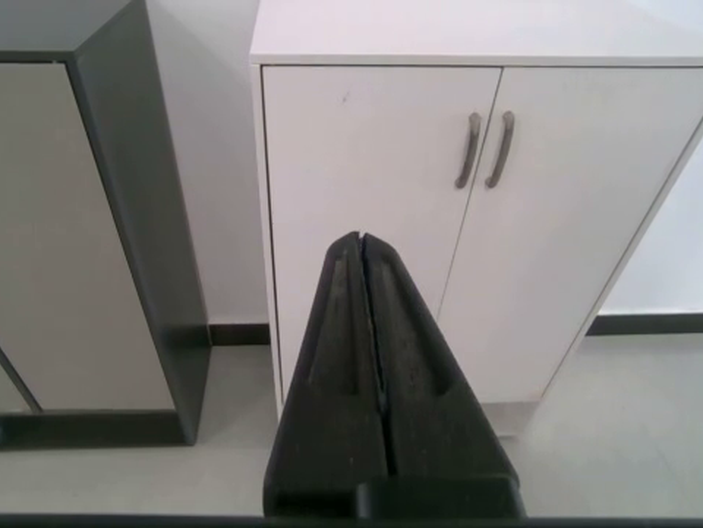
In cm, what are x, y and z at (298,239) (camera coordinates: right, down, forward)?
(-7.9, -3.4, 67.9)

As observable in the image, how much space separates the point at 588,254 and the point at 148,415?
875mm

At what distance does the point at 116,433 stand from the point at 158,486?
14.8 cm

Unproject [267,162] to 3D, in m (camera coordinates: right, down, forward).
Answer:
(-0.104, -0.123, 0.578)

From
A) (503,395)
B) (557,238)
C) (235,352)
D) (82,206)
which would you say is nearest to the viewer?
(82,206)

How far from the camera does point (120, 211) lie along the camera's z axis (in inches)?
24.80

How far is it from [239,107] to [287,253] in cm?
34.4

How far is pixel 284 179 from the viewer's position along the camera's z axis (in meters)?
0.610

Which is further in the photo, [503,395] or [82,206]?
[503,395]

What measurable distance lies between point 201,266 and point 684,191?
1.107m

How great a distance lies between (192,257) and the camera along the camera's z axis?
1.052 metres

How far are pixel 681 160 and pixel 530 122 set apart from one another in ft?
0.750

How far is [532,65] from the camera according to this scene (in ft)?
1.820

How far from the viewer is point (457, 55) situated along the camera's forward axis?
1.757 feet

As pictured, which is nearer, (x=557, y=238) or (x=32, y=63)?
(x=32, y=63)

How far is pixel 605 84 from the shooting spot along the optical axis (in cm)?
58.4

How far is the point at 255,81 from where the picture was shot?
512 mm

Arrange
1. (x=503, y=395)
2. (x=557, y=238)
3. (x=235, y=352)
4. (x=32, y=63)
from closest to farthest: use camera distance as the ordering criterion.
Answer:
(x=32, y=63) → (x=557, y=238) → (x=503, y=395) → (x=235, y=352)

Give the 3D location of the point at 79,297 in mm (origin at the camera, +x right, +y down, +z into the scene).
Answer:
(-421, 51, 714)

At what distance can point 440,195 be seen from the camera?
664 mm

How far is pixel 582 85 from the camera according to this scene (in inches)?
22.91

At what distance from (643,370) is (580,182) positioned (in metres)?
0.873

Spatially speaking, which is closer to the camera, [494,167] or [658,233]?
[494,167]
